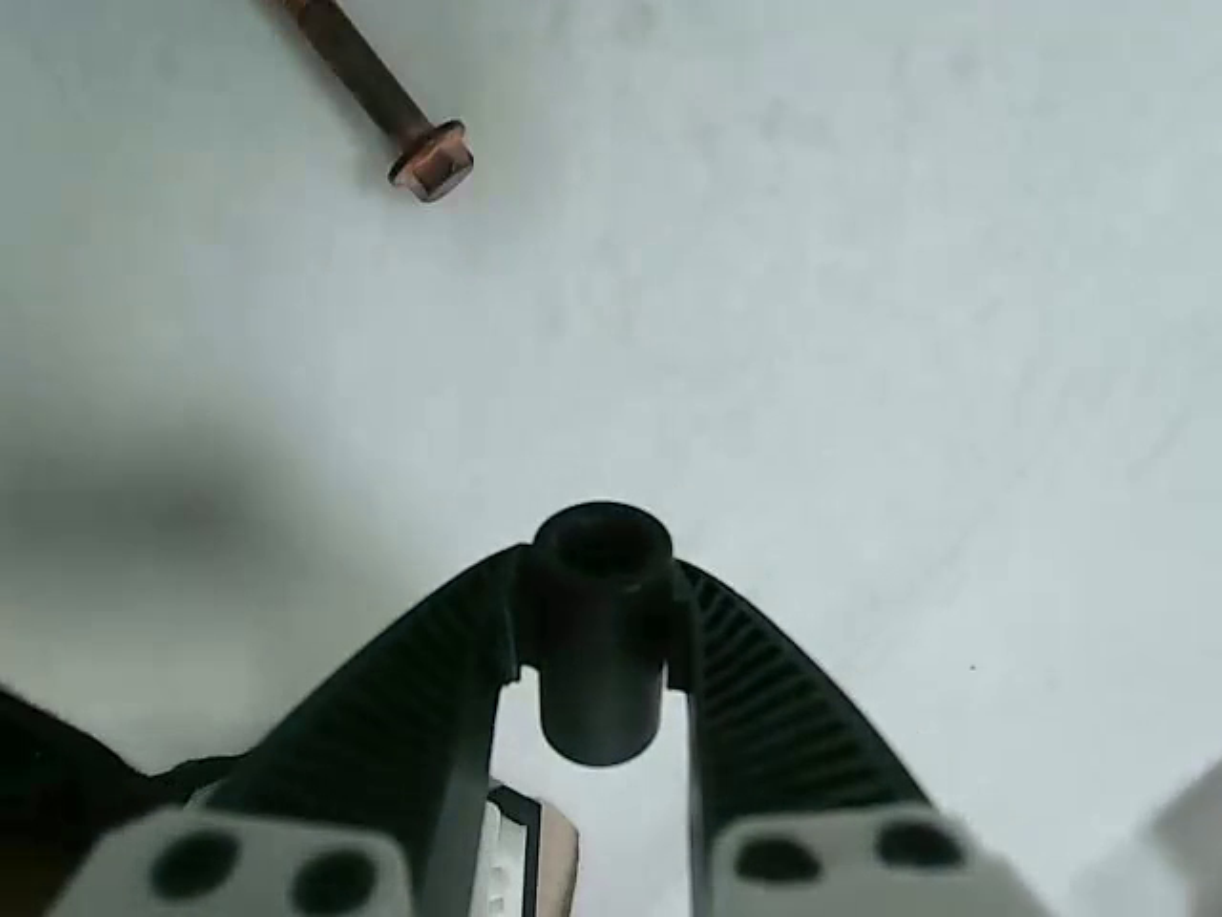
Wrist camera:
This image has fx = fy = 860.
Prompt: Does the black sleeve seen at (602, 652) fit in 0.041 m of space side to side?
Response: yes

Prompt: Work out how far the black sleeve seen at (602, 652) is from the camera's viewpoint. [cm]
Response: 12.3

